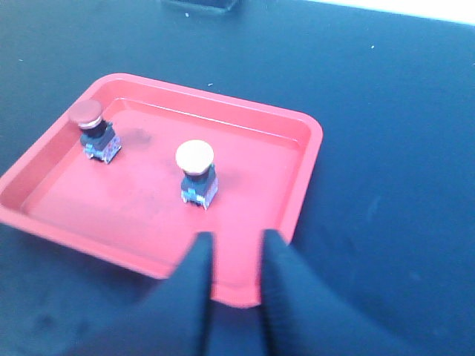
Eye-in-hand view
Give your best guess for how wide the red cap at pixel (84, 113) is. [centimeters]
3.6 centimeters
